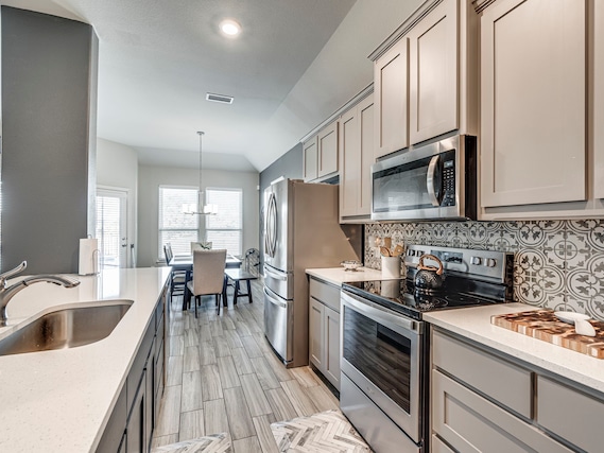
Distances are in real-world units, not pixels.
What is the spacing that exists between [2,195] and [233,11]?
2.09m

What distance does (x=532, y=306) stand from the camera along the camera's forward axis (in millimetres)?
1564

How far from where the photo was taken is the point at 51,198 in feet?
7.34

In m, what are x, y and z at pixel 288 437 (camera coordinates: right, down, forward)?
(-0.09, 1.30, 1.91)

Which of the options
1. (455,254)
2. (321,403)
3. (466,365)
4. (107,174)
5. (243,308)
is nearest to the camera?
(466,365)

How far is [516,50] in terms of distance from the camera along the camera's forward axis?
4.41 ft

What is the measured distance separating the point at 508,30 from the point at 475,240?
3.57ft

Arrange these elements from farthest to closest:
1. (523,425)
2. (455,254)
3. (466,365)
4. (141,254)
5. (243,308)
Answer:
(141,254)
(243,308)
(455,254)
(466,365)
(523,425)

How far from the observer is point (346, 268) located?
111 inches

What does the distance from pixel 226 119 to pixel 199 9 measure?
2436mm

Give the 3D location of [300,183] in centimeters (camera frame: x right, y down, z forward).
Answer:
(-1, -40, 285)

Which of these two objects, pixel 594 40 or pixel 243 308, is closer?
pixel 594 40

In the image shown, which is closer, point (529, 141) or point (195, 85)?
point (529, 141)

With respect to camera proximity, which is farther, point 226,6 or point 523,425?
point 226,6

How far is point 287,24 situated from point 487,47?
4.92 feet

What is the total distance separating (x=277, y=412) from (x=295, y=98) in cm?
313

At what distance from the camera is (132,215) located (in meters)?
6.19

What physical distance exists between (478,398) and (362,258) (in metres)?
1.97

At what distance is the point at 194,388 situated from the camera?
2438 mm

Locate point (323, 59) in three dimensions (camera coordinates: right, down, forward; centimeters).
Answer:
(19, -149, 278)

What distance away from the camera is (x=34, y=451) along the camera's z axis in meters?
0.50

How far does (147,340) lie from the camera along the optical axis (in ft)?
4.60

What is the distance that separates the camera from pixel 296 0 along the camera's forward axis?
6.88 feet
